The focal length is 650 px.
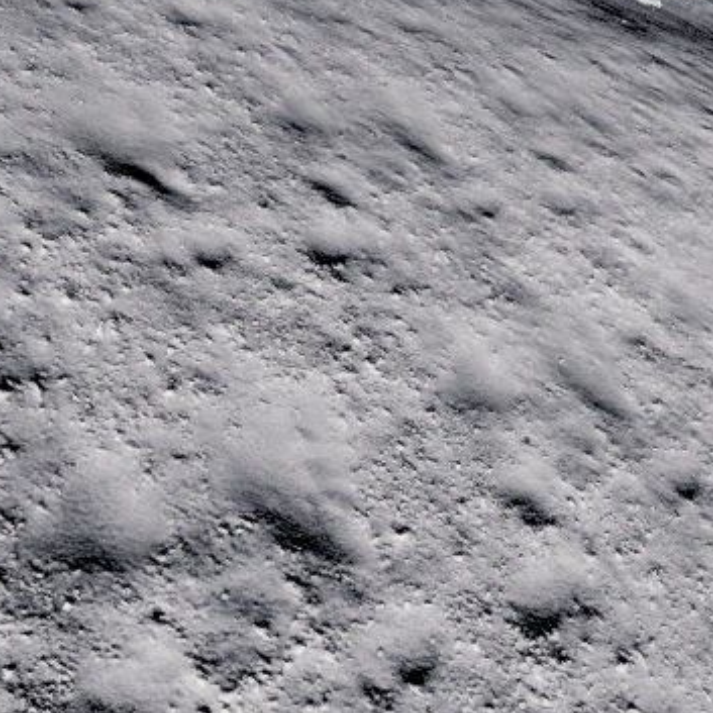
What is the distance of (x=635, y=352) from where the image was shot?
863cm

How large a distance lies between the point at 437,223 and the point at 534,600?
4501 mm

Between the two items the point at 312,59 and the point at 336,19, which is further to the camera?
the point at 336,19

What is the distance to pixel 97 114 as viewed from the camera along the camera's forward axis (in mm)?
6782

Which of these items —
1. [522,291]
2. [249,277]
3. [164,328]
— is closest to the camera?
[164,328]

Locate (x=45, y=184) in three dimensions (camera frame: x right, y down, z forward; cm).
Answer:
(-307, -169, 602)

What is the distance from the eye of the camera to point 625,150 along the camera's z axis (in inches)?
443

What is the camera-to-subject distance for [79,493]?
4789 millimetres

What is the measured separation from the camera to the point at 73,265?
5.71m

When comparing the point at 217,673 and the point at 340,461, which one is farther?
the point at 340,461

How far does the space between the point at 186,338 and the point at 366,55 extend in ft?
20.3

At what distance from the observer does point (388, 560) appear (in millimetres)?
5689

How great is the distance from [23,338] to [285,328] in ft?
7.95

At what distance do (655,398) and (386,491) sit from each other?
13.6 ft

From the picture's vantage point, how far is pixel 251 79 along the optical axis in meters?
8.26

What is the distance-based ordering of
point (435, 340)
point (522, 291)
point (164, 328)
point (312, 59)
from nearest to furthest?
point (164, 328) → point (435, 340) → point (522, 291) → point (312, 59)

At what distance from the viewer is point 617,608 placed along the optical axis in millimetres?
6525

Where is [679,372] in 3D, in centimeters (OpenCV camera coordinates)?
(410, 18, 879)

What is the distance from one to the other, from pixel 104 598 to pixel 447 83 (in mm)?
8917

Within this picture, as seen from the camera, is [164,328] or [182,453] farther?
[164,328]

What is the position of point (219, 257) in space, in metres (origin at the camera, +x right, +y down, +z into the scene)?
(-1.43, -1.03, 6.50)

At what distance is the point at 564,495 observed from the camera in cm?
694

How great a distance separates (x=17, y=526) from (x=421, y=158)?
6800 millimetres
